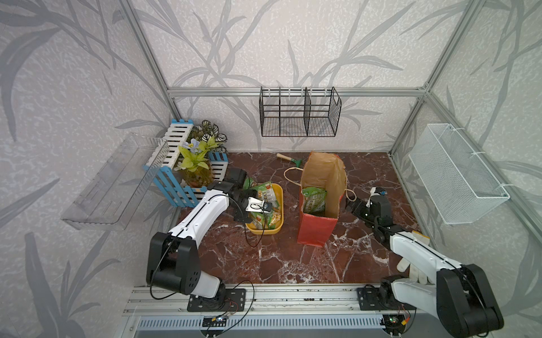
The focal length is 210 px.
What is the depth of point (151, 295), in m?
0.410
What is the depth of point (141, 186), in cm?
64.1
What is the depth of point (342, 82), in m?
0.957
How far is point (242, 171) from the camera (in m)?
0.724
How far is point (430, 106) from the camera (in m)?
0.922
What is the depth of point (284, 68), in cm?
90.4
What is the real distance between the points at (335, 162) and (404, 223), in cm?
42.8
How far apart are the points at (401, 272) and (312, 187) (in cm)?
50.3
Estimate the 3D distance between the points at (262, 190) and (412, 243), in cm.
63.1
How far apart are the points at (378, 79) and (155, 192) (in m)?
1.118
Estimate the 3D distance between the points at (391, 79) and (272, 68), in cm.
53.9
